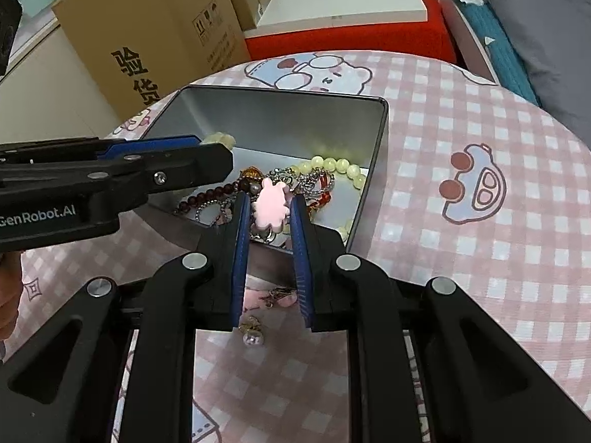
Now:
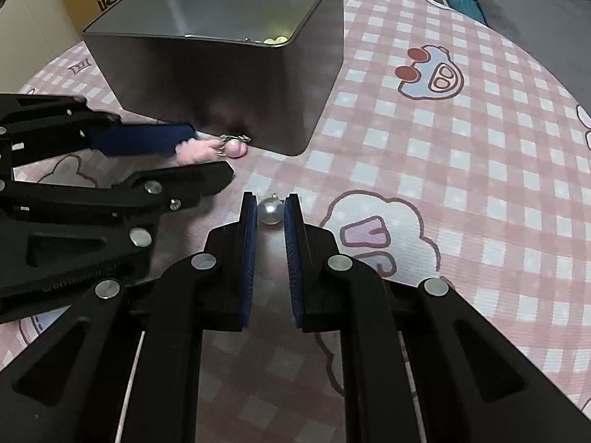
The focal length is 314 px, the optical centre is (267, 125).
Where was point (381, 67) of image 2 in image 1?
[425, 185]
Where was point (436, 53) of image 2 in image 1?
[479, 154]
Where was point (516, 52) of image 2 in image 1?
[555, 132]
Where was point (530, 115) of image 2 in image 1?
[567, 213]
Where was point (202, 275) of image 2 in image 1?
on the gripper
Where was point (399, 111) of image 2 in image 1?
[444, 240]
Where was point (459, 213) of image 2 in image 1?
hidden
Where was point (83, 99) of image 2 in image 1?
moved
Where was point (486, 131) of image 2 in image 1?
[524, 249]
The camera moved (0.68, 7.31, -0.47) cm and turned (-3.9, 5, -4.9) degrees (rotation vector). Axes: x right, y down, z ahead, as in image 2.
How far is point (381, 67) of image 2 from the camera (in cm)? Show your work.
Match in image 1: (425, 185)
Lens distortion: too large to triangulate
Depth ≈ 19.9 cm
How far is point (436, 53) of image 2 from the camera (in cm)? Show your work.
Match in image 1: (479, 154)
Lens distortion: too large to triangulate
Depth ≈ 20.2 cm
